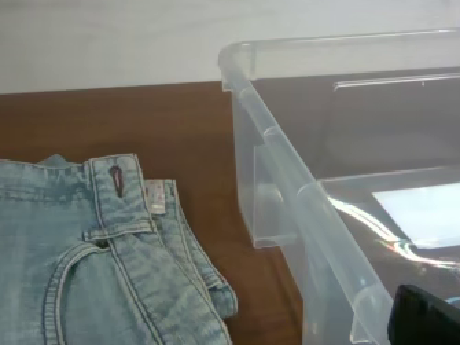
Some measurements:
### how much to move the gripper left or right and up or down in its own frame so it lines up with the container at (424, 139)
8.8 inches right, 3.6 inches down

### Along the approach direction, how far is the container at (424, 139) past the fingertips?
11.6 inches

